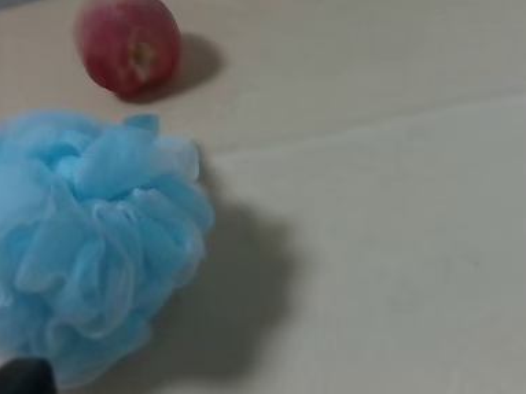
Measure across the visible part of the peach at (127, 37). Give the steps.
Real span ≈ 6.4 cm
Edges: (81, 56), (173, 19)
Span in pixels = √((173 − 81)² + (56 − 19)²) = 99 px
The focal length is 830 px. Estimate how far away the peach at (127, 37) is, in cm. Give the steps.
Depth = focal length × real span ÷ span in pixels = 830 × 6.4 ÷ 99 = 53.7 cm
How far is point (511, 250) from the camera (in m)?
0.452
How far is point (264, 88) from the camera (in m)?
0.566
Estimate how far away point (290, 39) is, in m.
0.598
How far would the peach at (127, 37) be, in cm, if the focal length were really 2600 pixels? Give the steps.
Depth = focal length × real span ÷ span in pixels = 2600 × 6.4 ÷ 99 = 168.1 cm
